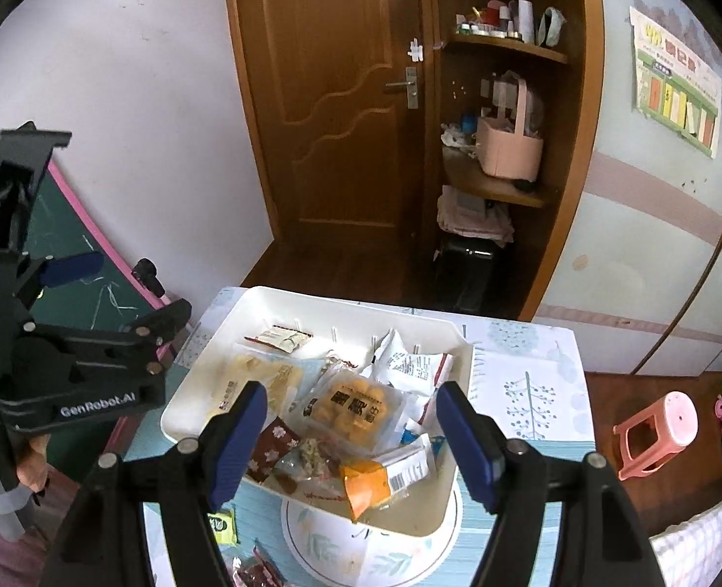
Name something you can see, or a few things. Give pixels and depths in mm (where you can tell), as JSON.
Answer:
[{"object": "orange packet", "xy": [368, 484], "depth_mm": 208}, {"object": "red packet", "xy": [255, 577]}, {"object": "maroon flowered packet", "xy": [270, 447], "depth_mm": 267}, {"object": "white tray", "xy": [272, 302], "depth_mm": 418}, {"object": "pink stool", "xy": [659, 430]}]

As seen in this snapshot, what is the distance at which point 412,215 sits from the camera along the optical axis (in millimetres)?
1456

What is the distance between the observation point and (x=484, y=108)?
0.96 meters

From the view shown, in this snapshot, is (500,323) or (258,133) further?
(258,133)

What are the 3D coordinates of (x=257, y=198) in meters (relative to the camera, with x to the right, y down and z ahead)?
(-0.547, -0.507, 1.471)

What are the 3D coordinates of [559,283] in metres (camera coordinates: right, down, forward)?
(0.612, -0.038, 0.781)

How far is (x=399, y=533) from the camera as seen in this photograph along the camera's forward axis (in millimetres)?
184

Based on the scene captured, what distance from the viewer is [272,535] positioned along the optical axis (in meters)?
0.24

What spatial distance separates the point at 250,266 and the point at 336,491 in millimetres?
1427

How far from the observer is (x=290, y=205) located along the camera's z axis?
157.2 centimetres

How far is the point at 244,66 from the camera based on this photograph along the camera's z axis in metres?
1.02

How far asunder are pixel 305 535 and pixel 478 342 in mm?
353

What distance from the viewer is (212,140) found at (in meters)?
1.04

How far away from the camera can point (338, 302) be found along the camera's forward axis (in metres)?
0.38

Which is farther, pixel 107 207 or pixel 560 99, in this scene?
pixel 107 207

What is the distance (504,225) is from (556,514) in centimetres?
96.9

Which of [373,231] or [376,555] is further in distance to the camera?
[373,231]

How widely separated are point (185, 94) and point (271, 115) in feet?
1.58
